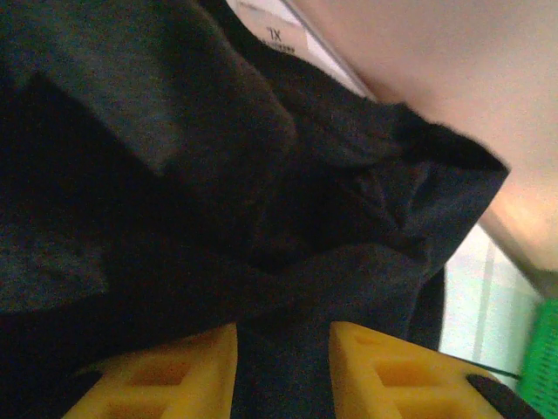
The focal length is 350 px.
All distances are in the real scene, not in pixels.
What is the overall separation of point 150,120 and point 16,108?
29 millimetres

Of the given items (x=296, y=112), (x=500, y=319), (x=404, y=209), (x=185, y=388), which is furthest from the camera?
(x=500, y=319)

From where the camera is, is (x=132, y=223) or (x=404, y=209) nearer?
(x=132, y=223)

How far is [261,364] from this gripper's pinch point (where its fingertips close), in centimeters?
2.5

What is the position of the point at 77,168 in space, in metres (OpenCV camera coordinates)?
(-0.049, -0.011, 0.084)

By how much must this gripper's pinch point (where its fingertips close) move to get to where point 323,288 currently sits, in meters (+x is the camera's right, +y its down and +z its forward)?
(0.014, -0.008, 0.023)

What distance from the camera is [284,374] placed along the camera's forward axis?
0.374 ft

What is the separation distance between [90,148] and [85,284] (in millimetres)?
34

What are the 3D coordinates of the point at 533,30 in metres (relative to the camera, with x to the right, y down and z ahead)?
(0.094, -0.067, 0.126)

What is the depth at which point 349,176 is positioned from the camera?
0.503 ft

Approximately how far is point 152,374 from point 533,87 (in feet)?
0.58

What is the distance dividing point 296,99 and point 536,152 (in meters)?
0.15

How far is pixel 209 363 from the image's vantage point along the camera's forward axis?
0.222ft

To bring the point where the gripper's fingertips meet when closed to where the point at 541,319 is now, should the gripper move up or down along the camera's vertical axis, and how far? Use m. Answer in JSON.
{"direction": "down", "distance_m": 0.087}

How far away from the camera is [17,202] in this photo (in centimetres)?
7.4

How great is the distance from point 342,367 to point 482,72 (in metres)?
0.14

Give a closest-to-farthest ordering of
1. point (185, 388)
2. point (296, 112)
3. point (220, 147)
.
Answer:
point (185, 388)
point (220, 147)
point (296, 112)

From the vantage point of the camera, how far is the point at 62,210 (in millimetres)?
80

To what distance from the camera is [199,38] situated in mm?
92

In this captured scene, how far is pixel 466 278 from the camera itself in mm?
235

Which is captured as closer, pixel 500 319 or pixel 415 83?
pixel 415 83

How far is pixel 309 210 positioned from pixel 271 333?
0.182 feet

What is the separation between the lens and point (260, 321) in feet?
0.36

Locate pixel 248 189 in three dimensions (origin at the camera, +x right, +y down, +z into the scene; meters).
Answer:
(-0.009, -0.007, 0.110)

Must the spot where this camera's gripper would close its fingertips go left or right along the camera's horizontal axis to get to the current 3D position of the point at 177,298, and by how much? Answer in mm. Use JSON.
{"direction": "left", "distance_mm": 23}

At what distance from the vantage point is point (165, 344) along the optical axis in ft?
0.24

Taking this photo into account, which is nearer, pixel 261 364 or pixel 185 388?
pixel 185 388
